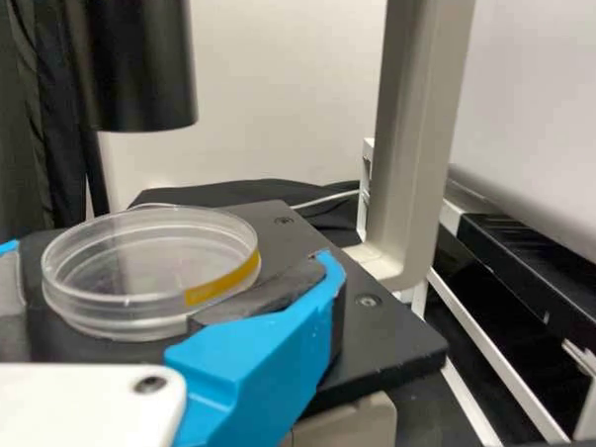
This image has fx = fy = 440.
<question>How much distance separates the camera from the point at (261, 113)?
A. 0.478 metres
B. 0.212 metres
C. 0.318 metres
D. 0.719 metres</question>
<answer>D</answer>
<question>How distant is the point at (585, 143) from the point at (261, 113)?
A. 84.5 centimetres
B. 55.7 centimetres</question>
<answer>B</answer>
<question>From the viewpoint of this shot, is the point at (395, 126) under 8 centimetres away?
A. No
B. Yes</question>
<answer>A</answer>
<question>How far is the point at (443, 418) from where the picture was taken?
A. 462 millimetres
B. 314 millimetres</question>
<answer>B</answer>
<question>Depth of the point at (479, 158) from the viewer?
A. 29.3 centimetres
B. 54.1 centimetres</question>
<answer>A</answer>
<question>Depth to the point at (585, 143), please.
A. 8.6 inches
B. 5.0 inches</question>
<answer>A</answer>
